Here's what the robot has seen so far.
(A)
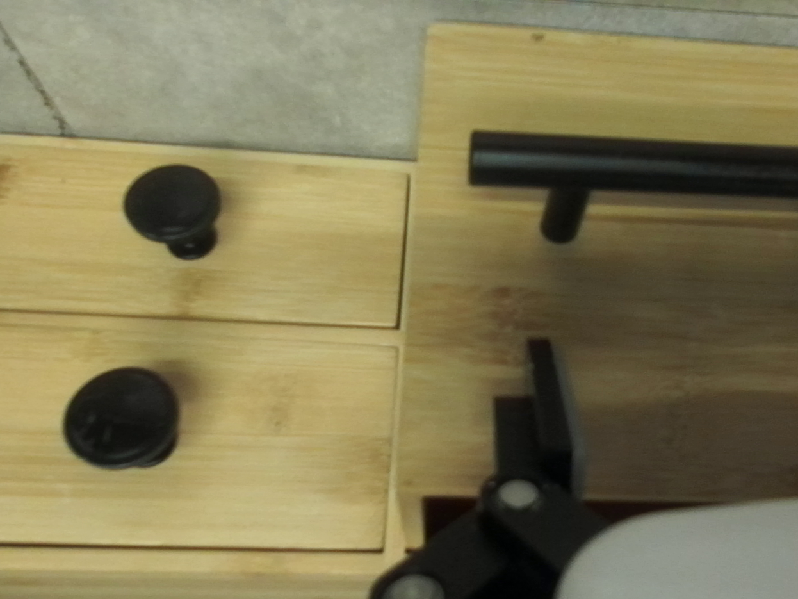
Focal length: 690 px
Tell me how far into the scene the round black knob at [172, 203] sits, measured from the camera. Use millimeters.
about 228 mm
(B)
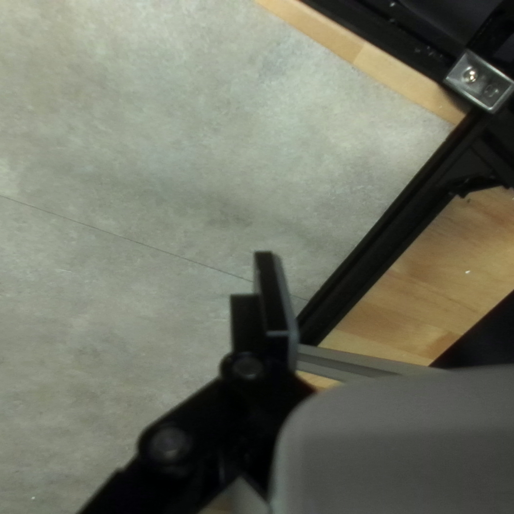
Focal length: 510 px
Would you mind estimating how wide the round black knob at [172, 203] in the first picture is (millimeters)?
about 30 mm
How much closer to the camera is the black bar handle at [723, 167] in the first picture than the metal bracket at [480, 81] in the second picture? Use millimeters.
140 mm
